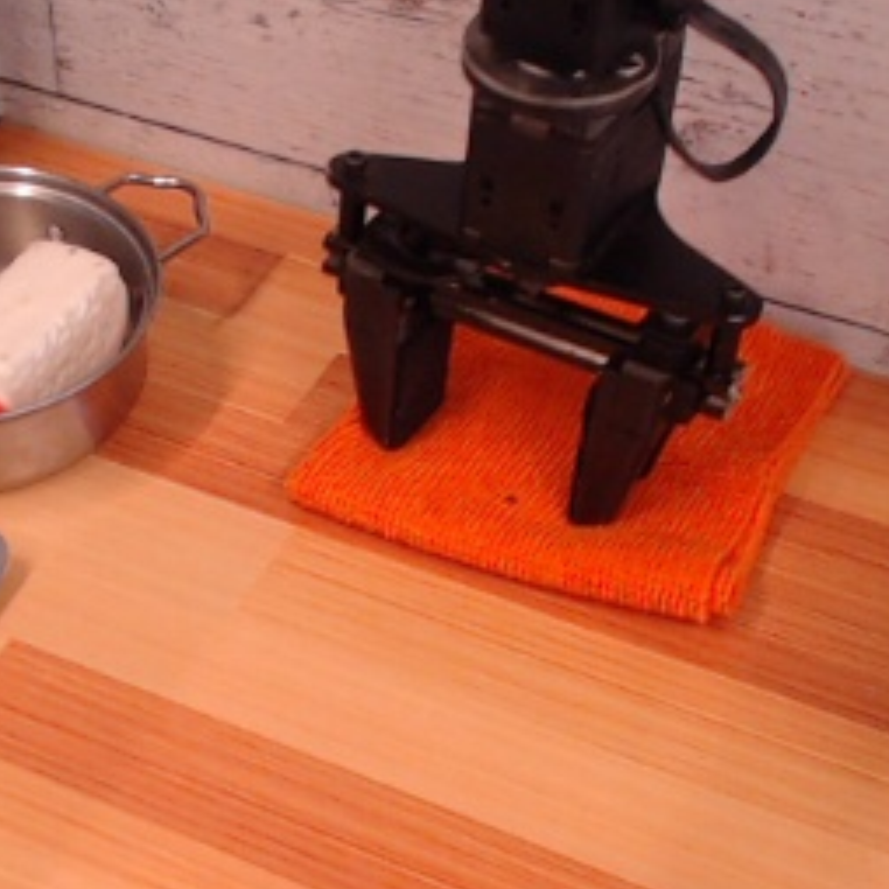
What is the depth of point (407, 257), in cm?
48.4
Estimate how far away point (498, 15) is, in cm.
42.3
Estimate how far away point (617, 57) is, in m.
0.422
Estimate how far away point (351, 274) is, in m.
0.481
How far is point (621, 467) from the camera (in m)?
0.472
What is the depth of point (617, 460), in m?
0.471
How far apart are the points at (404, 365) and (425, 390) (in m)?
0.020
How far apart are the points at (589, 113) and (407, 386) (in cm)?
10.2
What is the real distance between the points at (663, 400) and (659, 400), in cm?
0.2
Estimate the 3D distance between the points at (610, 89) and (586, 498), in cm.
10.1
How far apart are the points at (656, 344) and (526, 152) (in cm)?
5.2
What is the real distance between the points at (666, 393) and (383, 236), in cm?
7.4
